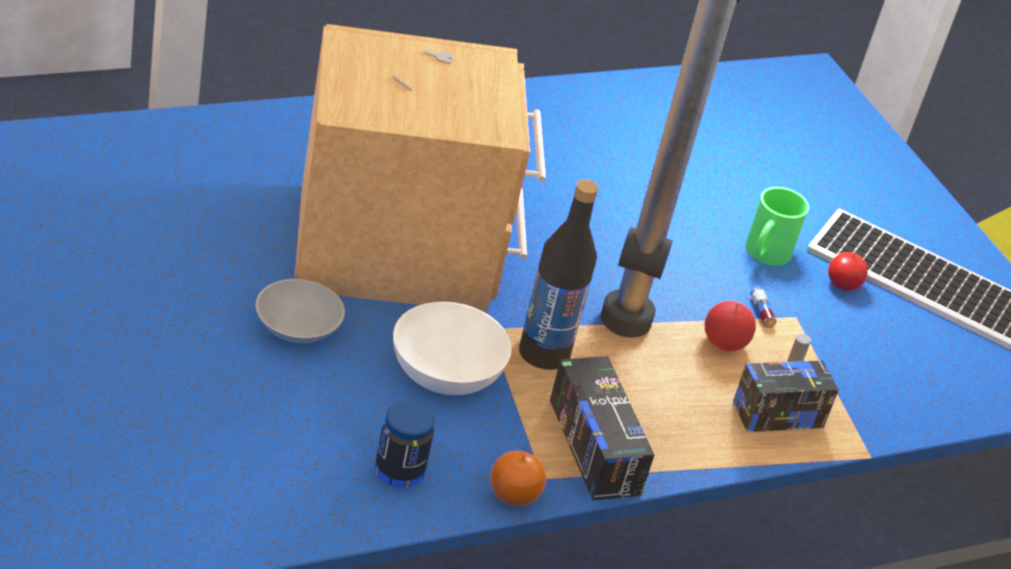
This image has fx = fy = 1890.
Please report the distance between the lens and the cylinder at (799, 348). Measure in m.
2.75
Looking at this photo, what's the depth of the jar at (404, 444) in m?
2.40
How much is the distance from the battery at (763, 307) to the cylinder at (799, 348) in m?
0.11
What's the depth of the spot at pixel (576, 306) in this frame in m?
2.61
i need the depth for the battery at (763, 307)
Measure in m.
2.84
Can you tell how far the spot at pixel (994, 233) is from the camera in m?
3.79
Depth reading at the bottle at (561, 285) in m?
2.58
